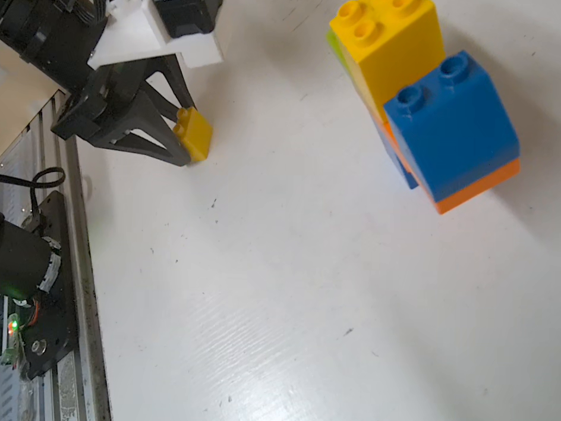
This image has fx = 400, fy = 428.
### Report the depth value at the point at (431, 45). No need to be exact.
18 cm

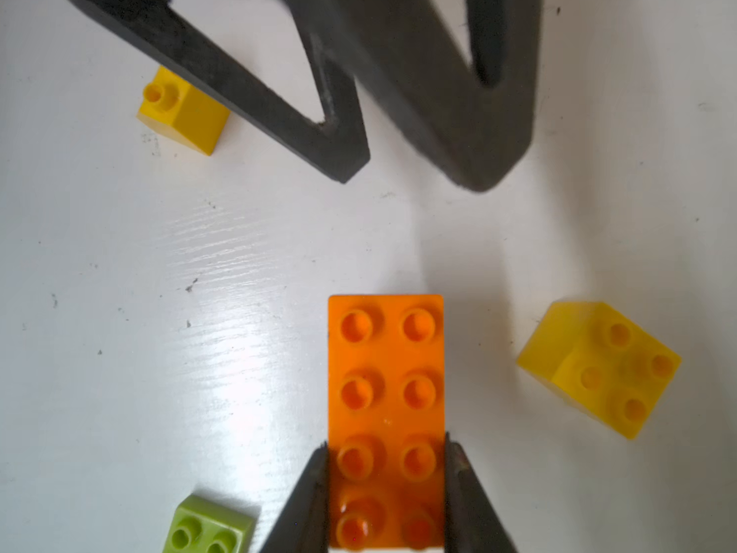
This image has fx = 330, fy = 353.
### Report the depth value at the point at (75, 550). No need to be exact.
15 cm

